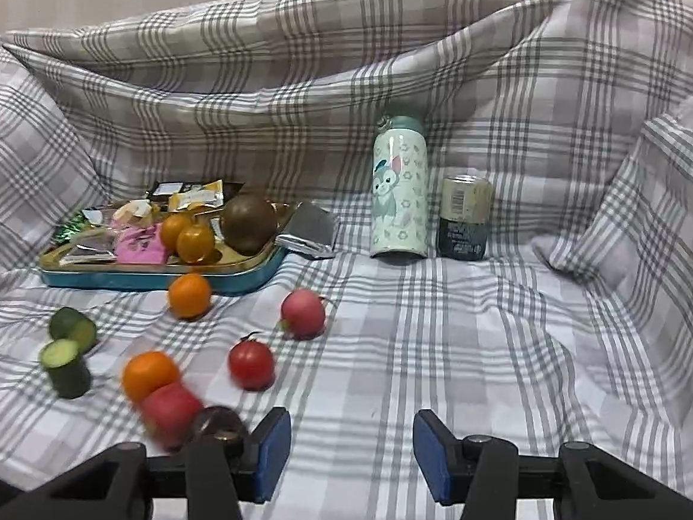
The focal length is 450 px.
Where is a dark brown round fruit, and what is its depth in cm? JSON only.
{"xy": [247, 222], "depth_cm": 44.7}
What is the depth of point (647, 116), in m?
0.388
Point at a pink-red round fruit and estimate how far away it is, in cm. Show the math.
Position in the image: (304, 312)
Opposite edges: (303, 289), (303, 338)
Span in pixels = 338 - 289 = 49 px
Actual span ≈ 4.0 cm
Distance = focal length · actual span / span in pixels = 450 · 4.0 / 49 = 36.7 cm
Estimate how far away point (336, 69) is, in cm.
49.7
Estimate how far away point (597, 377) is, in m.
0.307
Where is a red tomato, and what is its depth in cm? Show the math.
Position in the image: (251, 358)
Opposite edges: (240, 340), (263, 389)
Span in pixels = √((263 - 240)² + (389 - 340)²) = 54 px
Actual span ≈ 3.8 cm
Distance = focal length · actual span / span in pixels = 450 · 3.8 / 54 = 31.7 cm
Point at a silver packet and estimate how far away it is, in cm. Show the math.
Position in the image: (307, 233)
Opposite edges: (288, 221), (333, 239)
Span in pixels = √((333 - 288)² + (239 - 221)²) = 48 px
Actual span ≈ 5.5 cm
Distance = focal length · actual span / span in pixels = 450 · 5.5 / 48 = 51.6 cm
